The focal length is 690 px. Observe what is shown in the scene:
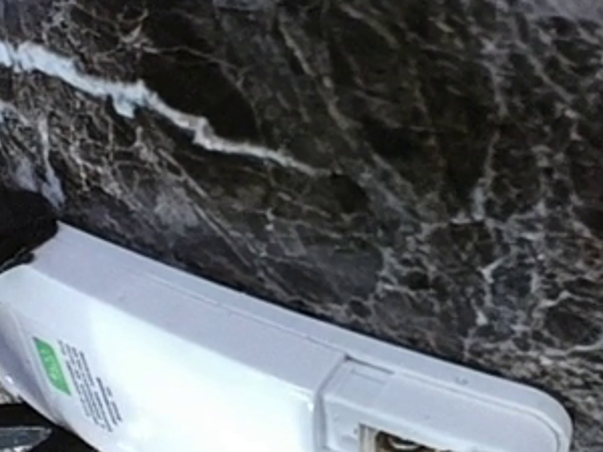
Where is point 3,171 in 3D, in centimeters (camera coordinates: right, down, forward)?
(-6.8, -1.1, 14.6)

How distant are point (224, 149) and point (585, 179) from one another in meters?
0.054

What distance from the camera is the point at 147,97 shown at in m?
0.107

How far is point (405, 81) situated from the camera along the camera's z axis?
0.268ft

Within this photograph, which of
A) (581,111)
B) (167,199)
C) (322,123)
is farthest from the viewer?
(167,199)

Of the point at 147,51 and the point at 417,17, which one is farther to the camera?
the point at 147,51

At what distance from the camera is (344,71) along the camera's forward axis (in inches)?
3.36

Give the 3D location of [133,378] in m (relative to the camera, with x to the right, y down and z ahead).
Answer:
(-0.031, 0.028, 0.123)

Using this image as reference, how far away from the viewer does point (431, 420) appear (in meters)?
0.094

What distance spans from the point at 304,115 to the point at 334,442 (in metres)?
0.051

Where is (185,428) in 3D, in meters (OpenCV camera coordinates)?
(-0.021, 0.037, 0.122)

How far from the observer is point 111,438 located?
0.144m

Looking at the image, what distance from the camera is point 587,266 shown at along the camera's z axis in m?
0.082

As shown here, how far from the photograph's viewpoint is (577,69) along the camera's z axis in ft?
0.227

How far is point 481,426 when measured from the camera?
0.092 m

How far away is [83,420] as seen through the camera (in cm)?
14.7

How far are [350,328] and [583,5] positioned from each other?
0.064 meters

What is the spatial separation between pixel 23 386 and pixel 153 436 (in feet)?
0.152

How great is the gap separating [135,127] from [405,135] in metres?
0.049

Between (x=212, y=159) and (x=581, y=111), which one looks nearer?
(x=581, y=111)

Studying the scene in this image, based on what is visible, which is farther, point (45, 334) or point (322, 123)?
point (45, 334)

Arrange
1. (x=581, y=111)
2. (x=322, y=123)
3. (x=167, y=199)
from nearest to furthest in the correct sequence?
(x=581, y=111) < (x=322, y=123) < (x=167, y=199)
